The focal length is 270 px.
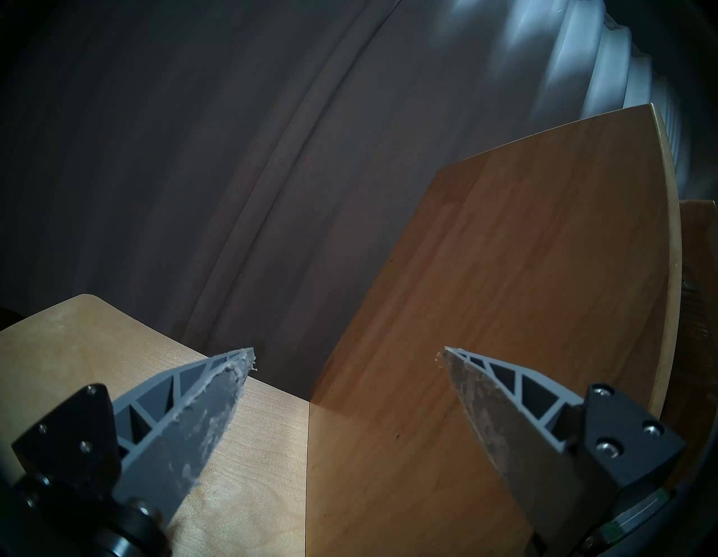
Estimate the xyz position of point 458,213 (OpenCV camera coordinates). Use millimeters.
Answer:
(102, -63, 263)

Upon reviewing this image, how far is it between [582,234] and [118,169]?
1.168 m

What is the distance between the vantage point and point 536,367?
0.371ft

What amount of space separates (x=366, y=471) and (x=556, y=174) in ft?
0.795

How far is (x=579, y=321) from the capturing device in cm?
10.4

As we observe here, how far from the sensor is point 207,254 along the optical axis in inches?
34.28

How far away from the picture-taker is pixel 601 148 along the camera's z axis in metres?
0.126

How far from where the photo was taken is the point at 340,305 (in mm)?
969

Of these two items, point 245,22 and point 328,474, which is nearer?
point 328,474

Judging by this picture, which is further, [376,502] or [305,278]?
[305,278]

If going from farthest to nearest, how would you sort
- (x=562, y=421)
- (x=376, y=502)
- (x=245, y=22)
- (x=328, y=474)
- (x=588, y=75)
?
(x=588, y=75), (x=245, y=22), (x=328, y=474), (x=376, y=502), (x=562, y=421)

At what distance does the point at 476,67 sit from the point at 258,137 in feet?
2.765

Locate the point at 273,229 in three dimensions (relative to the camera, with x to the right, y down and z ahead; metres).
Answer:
(-0.269, -0.156, 0.889)

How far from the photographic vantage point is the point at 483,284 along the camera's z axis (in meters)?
0.176

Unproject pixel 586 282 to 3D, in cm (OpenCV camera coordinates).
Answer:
(10.3, 0.3, 10.9)

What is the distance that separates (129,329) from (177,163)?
2.321 ft

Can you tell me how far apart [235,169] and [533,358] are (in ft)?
3.071

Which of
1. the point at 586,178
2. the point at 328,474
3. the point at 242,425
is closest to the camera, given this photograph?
the point at 586,178

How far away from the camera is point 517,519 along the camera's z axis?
8.2cm

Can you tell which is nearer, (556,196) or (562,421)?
(562,421)

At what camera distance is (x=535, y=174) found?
0.579 ft

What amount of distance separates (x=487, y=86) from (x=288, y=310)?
3.663ft

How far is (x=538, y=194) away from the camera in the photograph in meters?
0.164
